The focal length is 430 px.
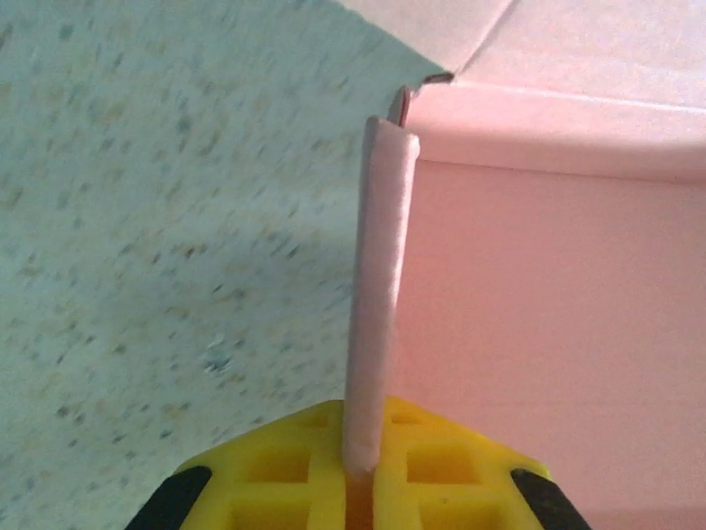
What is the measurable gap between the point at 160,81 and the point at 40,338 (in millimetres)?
81

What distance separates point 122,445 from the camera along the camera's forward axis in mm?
115

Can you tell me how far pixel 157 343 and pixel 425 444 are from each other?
85 mm

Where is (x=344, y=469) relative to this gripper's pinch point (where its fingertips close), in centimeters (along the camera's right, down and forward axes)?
(-0.2, -0.4, -3.0)

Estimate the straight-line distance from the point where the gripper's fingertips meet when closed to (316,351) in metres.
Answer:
0.049

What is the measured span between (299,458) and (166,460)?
68 mm

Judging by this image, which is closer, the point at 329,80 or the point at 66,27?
the point at 66,27

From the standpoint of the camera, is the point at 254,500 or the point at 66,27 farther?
the point at 66,27

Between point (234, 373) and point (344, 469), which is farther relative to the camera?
point (234, 373)

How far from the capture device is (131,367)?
118 mm

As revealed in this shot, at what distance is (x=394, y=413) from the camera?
80 millimetres

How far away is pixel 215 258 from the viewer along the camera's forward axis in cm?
13.0

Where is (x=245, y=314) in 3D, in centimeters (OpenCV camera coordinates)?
(-3.3, 1.5, 13.2)

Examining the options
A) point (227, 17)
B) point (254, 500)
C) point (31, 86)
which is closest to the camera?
point (254, 500)

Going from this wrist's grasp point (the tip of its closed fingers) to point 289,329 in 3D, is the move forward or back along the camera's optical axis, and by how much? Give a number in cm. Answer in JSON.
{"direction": "forward", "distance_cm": 4.4}

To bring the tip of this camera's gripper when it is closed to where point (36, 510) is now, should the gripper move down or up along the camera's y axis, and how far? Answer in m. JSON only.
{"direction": "down", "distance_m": 0.027}

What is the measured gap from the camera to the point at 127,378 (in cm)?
11.8

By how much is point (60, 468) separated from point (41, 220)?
2.56 inches

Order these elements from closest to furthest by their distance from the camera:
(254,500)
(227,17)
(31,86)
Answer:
1. (254,500)
2. (31,86)
3. (227,17)

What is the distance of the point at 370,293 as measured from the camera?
6.0cm

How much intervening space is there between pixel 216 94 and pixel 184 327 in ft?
0.241

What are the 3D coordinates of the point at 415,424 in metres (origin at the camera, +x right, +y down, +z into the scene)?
(0.011, 0.029, 0.077)

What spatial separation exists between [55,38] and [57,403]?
0.330 feet

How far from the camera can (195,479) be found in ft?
0.199

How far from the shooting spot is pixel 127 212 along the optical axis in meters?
0.122

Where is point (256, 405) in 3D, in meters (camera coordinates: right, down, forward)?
(-0.029, 0.043, 0.130)

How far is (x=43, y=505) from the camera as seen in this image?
0.107 m
